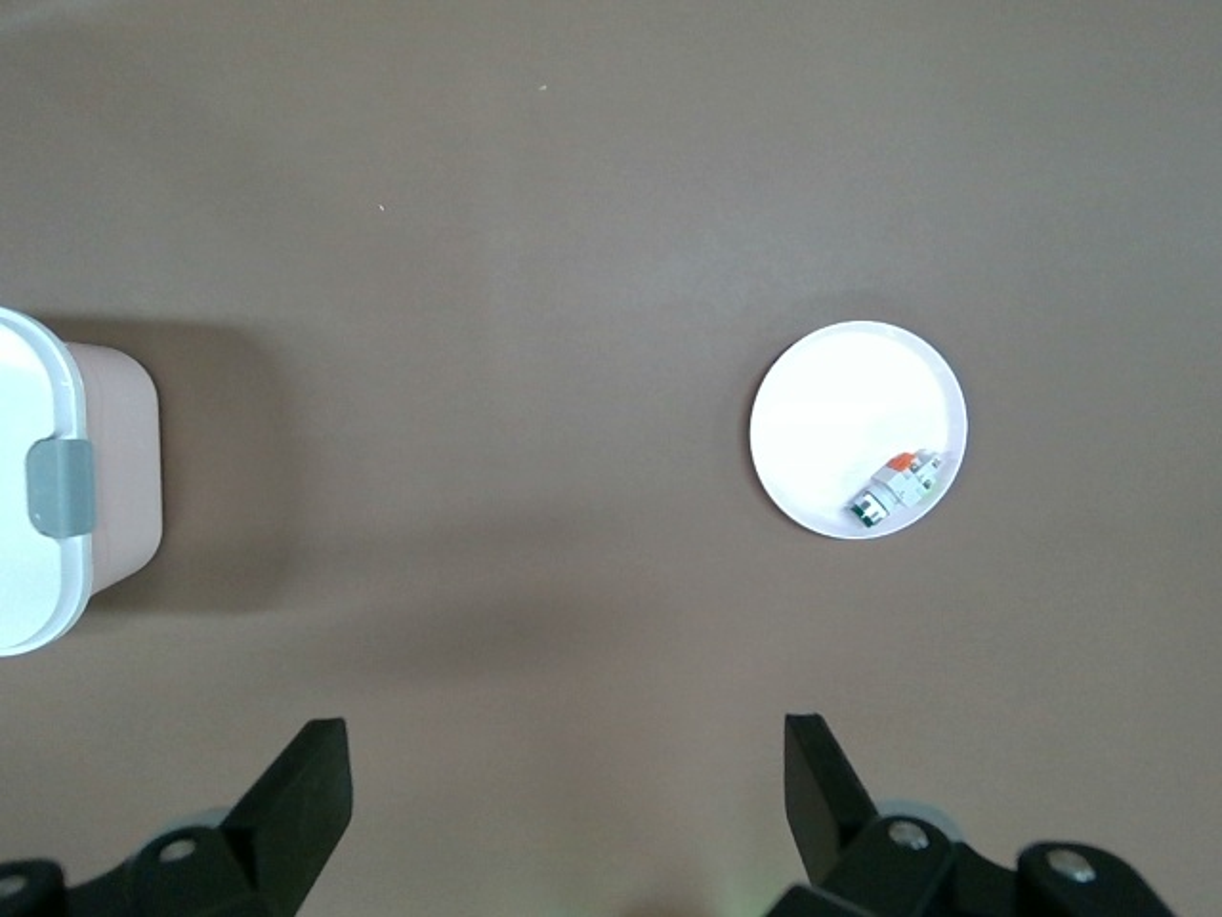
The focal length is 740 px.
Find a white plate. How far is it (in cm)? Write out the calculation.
Position in the image: (860, 392)
Endpoints: (751, 429), (967, 429)
Apparent span = 967 − 751 = 216 px
True span ≈ 18.5 cm
Distance = focal length × true span / apparent span = 740 × 18.5 / 216 = 63.4 cm
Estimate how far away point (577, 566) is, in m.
0.65
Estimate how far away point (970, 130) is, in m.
0.61
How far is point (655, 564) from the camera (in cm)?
65.2
